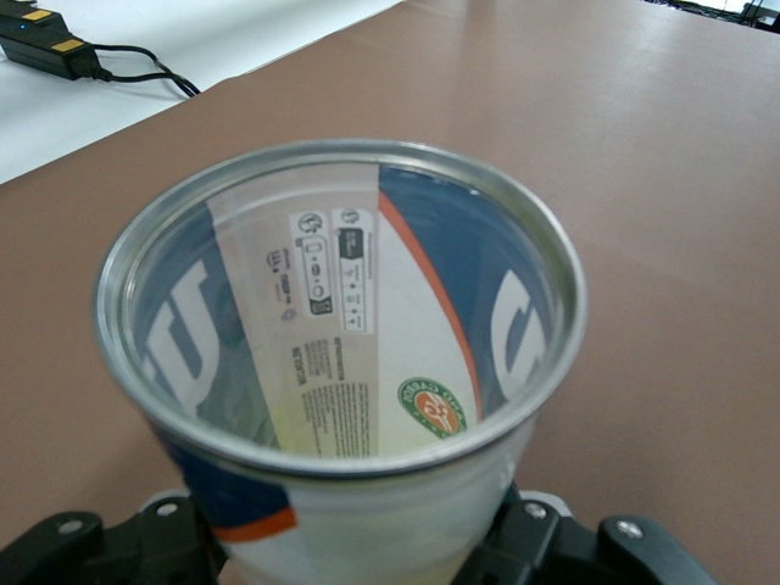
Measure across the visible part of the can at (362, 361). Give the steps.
True span ≈ 9.2 cm
Endpoints: (106, 361), (572, 361)
Apparent span = 572 − 106 = 466 px
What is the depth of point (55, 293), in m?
0.33
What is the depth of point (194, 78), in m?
0.58
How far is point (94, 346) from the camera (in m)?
0.30
